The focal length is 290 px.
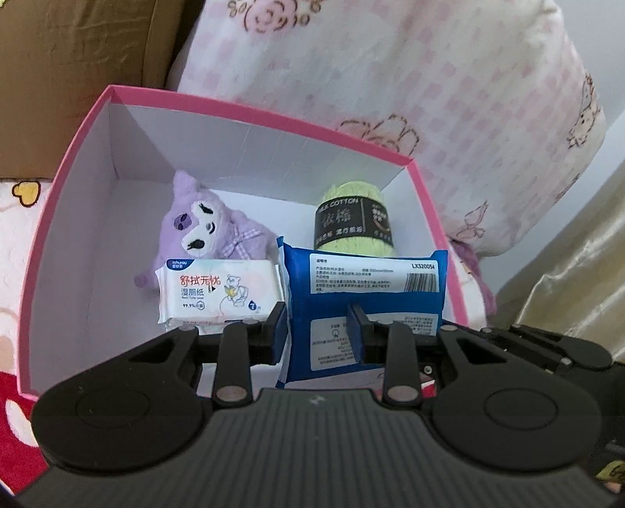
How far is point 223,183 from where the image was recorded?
0.871 feet

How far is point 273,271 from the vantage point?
211 mm

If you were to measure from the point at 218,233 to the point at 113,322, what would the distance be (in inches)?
4.39

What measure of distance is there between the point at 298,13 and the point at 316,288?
18.2 centimetres

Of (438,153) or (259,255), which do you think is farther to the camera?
(438,153)

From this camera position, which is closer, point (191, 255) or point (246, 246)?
point (191, 255)

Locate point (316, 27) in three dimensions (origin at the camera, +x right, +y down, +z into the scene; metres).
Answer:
(-0.002, -0.155, 0.165)

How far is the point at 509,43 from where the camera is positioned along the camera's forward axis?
0.599 feet

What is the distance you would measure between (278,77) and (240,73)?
29mm

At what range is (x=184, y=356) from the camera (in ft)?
0.24

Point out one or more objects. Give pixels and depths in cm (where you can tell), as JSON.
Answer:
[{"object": "purple plush toy", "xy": [211, 231], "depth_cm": 21.3}, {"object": "pink box", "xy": [70, 164]}, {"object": "white wipes pack", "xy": [219, 293], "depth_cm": 18.1}, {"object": "blue pack", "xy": [367, 274], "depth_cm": 16.1}]

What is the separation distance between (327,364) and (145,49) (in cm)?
24.3

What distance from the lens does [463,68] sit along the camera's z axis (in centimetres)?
20.8

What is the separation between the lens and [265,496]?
0.04m

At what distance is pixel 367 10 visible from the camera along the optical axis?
15.9 centimetres

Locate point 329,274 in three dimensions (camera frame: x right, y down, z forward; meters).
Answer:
(0.006, 0.014, 0.154)

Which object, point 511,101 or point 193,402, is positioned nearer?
point 193,402

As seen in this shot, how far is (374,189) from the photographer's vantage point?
281 mm
